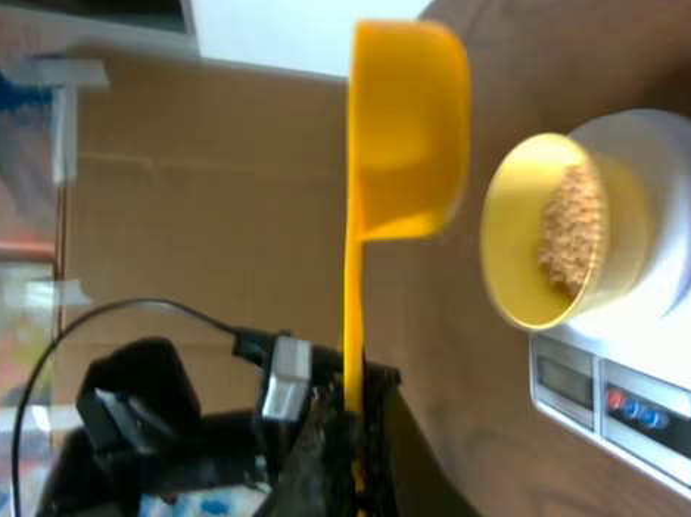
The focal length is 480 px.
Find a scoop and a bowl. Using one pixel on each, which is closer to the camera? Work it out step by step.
Scoop: at (400, 131), depth ≈ 10.9 cm
Bowl: at (537, 305), depth ≈ 31.5 cm
Comparison: 10.9 < 31.5
Closer to the camera: scoop
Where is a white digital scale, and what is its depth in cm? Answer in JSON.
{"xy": [632, 371], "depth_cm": 29.0}
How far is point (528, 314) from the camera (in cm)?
30.9
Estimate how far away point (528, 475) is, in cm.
41.8
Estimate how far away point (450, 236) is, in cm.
59.0
